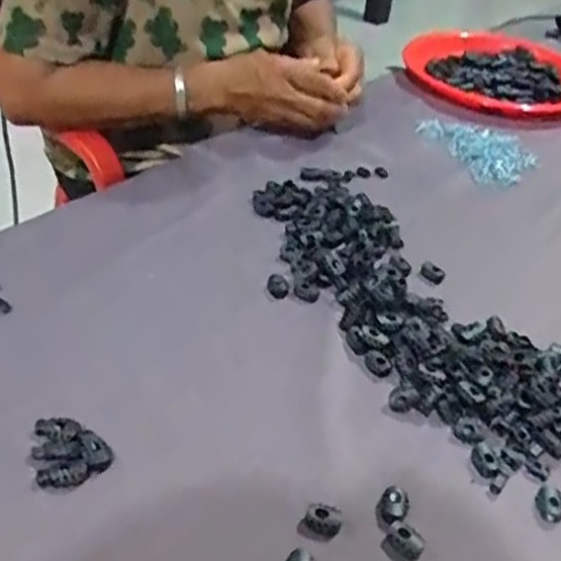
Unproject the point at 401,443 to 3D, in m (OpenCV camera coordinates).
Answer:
(0.081, 0.109, 0.473)

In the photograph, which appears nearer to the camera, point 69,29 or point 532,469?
point 532,469

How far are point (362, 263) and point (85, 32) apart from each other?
403 mm

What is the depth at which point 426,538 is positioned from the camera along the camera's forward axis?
0.418 meters

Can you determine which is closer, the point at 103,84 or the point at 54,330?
the point at 54,330

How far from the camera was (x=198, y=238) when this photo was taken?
636 millimetres

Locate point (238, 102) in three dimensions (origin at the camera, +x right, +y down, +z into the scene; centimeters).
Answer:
(-4.7, -20.0, 78.6)

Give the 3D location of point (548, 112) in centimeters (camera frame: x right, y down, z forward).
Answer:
(36.4, -22.8, 95.0)

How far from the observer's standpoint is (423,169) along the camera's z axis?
78.8 centimetres

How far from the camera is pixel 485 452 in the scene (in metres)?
0.469

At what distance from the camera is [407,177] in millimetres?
775

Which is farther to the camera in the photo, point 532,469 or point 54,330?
point 54,330

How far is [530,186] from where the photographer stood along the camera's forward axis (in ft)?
2.558

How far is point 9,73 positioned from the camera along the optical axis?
2.426ft

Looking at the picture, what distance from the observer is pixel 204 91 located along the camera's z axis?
0.763 metres

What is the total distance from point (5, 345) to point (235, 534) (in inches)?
9.79

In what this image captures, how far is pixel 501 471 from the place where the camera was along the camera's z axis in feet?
1.512

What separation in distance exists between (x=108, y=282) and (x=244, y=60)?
1.074 ft

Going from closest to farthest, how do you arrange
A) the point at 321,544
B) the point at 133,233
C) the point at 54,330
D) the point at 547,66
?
the point at 321,544, the point at 54,330, the point at 133,233, the point at 547,66

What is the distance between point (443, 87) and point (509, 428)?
616mm

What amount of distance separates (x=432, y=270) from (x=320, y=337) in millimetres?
136

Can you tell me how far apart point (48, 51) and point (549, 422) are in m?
0.593

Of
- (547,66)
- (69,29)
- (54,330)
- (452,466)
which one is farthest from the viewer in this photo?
(547,66)
